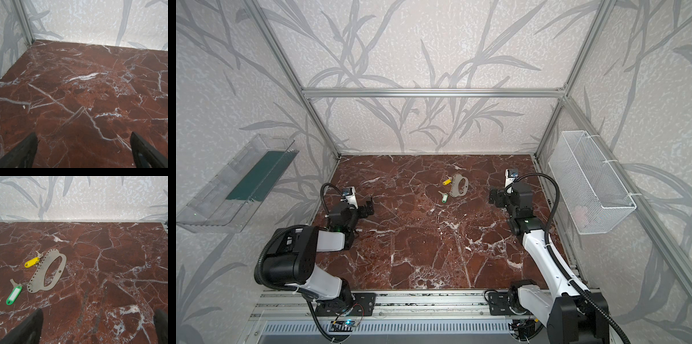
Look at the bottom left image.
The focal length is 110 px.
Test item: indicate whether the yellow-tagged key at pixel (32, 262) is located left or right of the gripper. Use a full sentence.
Horizontally, the yellow-tagged key at pixel (32, 262) is offset from the gripper to the left.
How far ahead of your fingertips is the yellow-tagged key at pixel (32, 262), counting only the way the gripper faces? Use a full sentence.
Looking down the gripper's axis, the fingertips are behind the yellow-tagged key at pixel (32, 262) by 9.8 inches.
